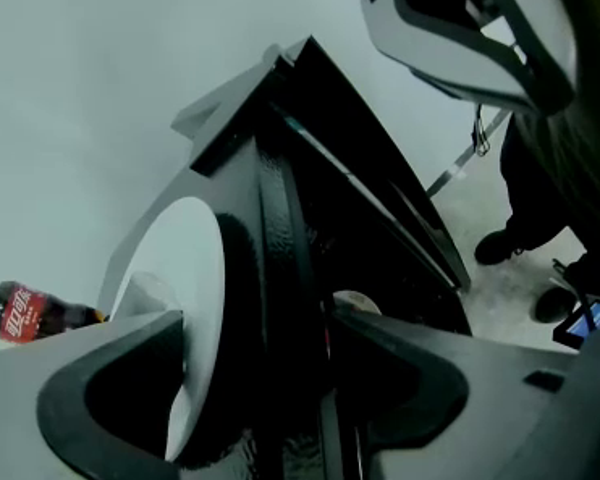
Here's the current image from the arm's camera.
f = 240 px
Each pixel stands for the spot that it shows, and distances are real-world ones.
Pixel (280, 75) and pixel (456, 104) are 900 millimetres apart.
Measured from the camera, the closer of pixel (217, 63) and pixel (169, 33) is pixel (169, 33).
Measured from the camera, the closer of pixel (280, 75) and pixel (456, 104) is pixel (280, 75).
Weighing pixel (411, 165) against pixel (264, 23) for camera distance, the nearer is pixel (264, 23).
Pixel (233, 10) sits 328 millimetres from the camera.
Pixel (169, 33) and pixel (264, 23) sit about 192 millimetres from each other.
